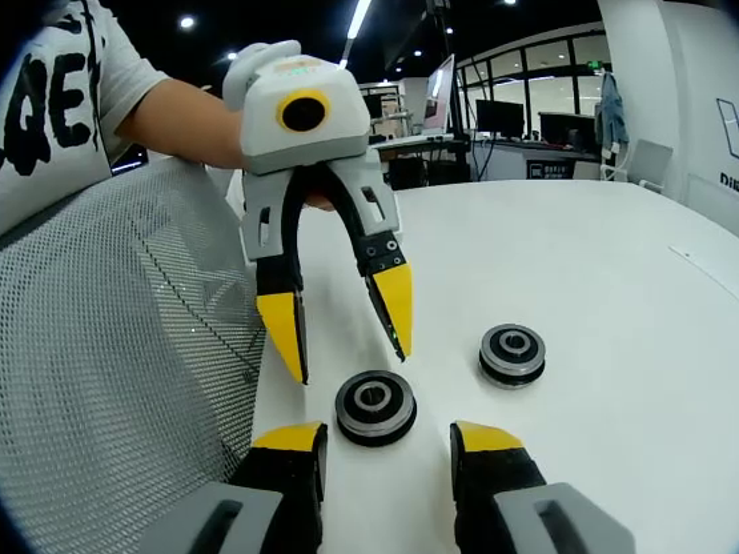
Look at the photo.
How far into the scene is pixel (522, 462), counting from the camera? approximately 57 mm
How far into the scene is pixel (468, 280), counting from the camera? approximately 258 mm
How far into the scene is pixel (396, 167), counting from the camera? approximately 3365 mm
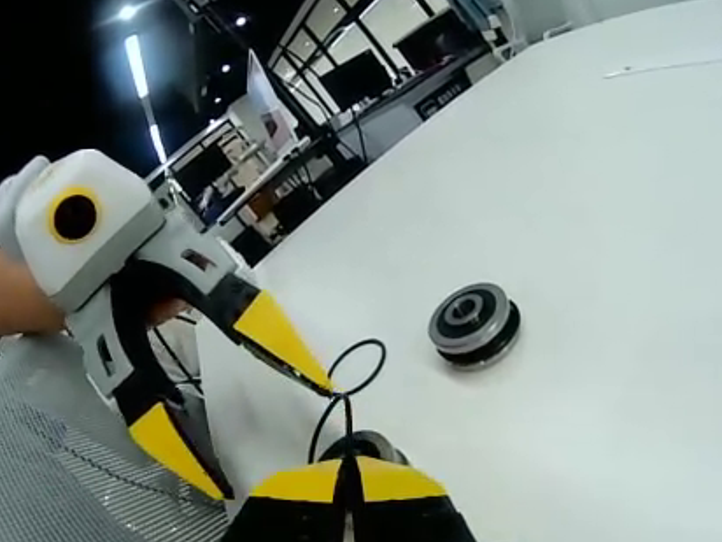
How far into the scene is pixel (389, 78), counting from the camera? approximately 2576 mm
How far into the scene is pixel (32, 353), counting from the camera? approximately 223 mm
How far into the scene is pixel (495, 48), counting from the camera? approximately 1945 mm
